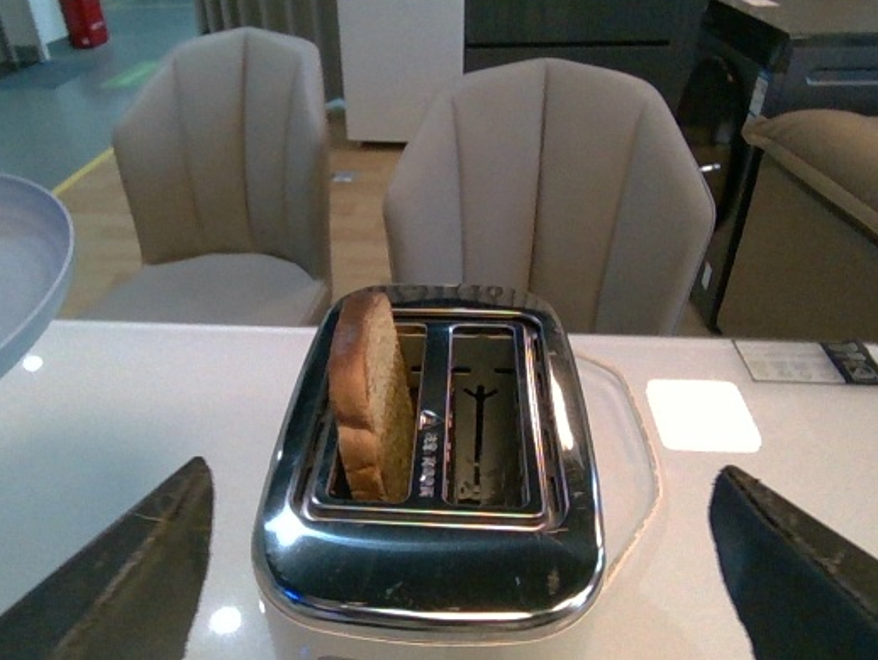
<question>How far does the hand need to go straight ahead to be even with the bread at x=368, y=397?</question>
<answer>19.0 cm</answer>
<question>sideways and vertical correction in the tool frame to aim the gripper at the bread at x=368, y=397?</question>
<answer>Left: 2.6 cm; down: 11.9 cm</answer>
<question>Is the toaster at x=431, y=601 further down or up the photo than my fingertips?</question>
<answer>Down</answer>
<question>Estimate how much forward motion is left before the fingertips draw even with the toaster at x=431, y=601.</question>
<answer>9.9 cm</answer>
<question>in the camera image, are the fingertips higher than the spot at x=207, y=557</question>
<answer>Yes</answer>
